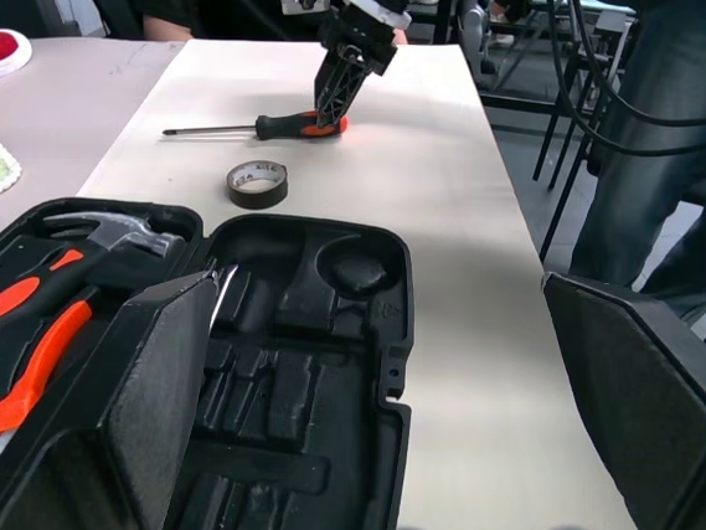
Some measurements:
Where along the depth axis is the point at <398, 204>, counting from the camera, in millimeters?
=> ~411 mm.
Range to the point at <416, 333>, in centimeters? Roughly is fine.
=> ~30 cm.
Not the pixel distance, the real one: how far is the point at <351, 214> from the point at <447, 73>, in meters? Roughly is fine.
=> ~0.35 m.
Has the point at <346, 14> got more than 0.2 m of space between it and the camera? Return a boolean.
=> True
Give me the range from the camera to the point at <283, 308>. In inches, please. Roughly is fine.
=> ~11 in.
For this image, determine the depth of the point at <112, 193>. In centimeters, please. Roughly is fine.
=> ~41 cm.
